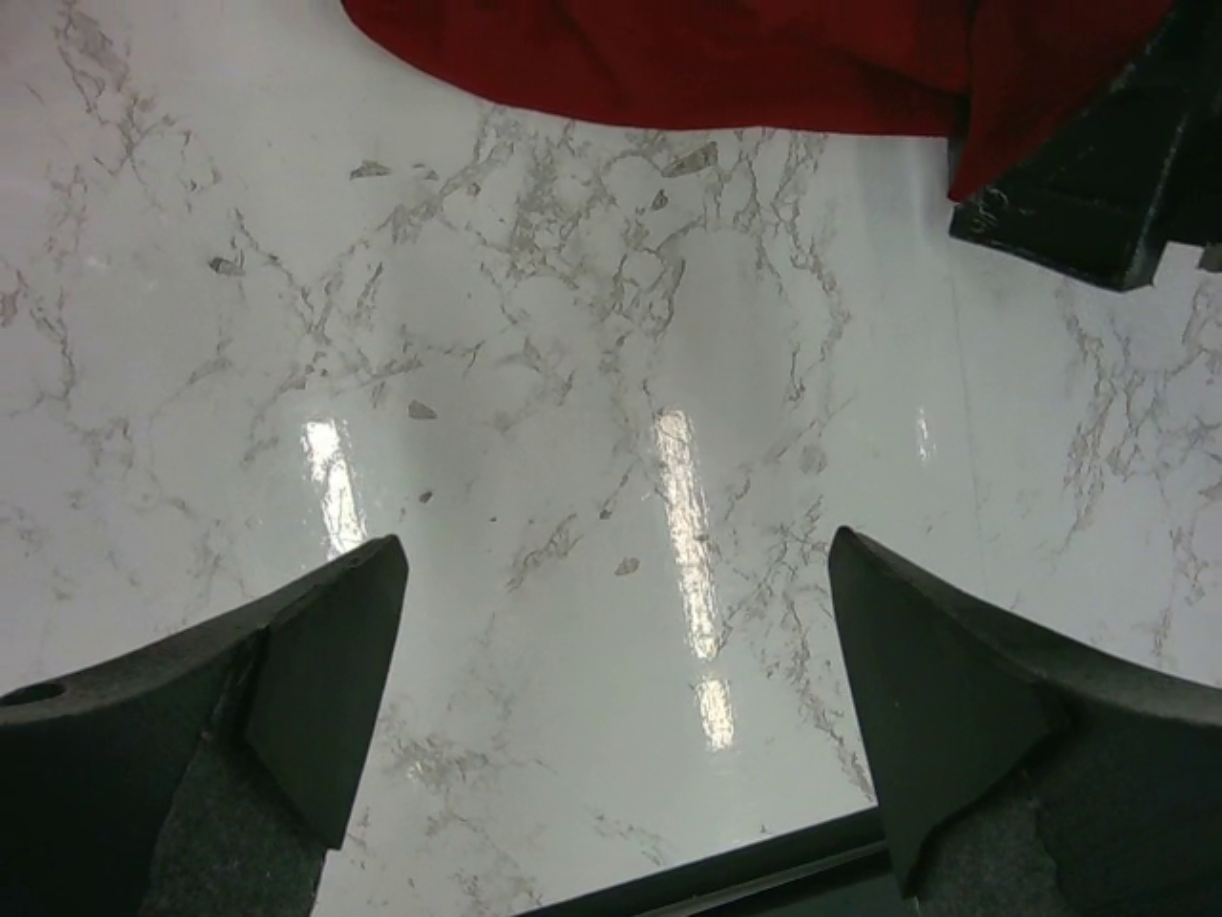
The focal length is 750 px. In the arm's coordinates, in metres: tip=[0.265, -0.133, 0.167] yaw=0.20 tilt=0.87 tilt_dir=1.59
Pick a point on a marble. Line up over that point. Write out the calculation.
Marble: at (329, 300)
Spot straight below the gripper: (537, 495)
Gap right in the picture ≈ -0.078 m
Gap up in the picture ≈ 0.075 m
Picture right, in the arm's axes = (cos(yaw), sin(yaw)) = (cos(0.20), sin(0.20)) = (0.980, 0.199)
Picture up, in the arm's axes = (-sin(yaw), cos(yaw)) = (-0.199, 0.980)
Move = gap right × picture right + gap up × picture up = -0.078 × (0.980, 0.199) + 0.075 × (-0.199, 0.980) = (-0.091, 0.058) m
New position = tip + move = (0.265, -0.133) + (-0.091, 0.058) = (0.174, -0.075) m
Distance to move = √((-0.091)² + 0.058²) = 0.108 m
Already lined up (within 0.02 m)? 0.108 ≥ 0.02, so no
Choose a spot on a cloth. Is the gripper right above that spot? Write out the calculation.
Cloth: at (1003, 71)
Spot straight below the gripper: (537, 495)
Gap right in the picture ≈ 0.185 m
Gap up in the picture ≈ 0.171 m
Picture right, in the arm's axes = (cos(yaw), sin(yaw)) = (cos(0.20), sin(0.20)) = (0.980, 0.199)
Picture up, in the arm's axes = (-sin(yaw), cos(yaw)) = (-0.199, 0.980)
Move = gap right × picture right + gap up × picture up = 0.185 × (0.980, 0.199) + 0.171 × (-0.199, 0.980) = (0.147, 0.204) m
New position = tip + move = (0.265, -0.133) + (0.147, 0.204) = (0.412, 0.071) m
Distance to move = √(0.147² + 0.204²) = 0.251 m
Lined up (within 0.02 m)? 0.251 ≥ 0.02, so no
